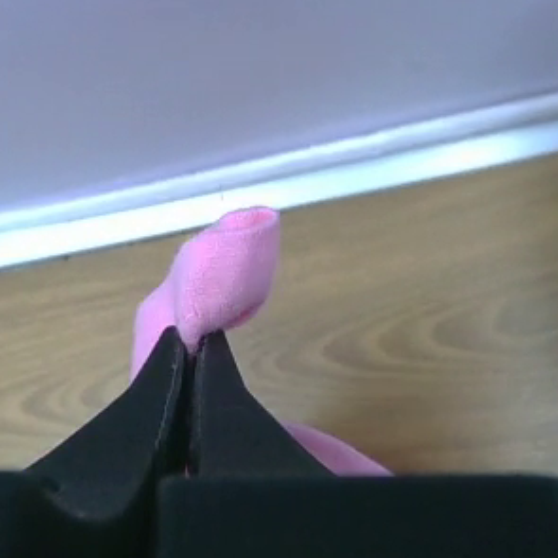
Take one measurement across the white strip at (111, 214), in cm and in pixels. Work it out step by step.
True size ≈ 2.2 cm
Edges: (108, 196), (118, 242)
Size in the image = √((118 − 108)² + (242 − 196)²) = 47 px
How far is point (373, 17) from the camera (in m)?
0.233
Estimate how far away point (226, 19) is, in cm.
22.4
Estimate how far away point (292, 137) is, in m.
0.311
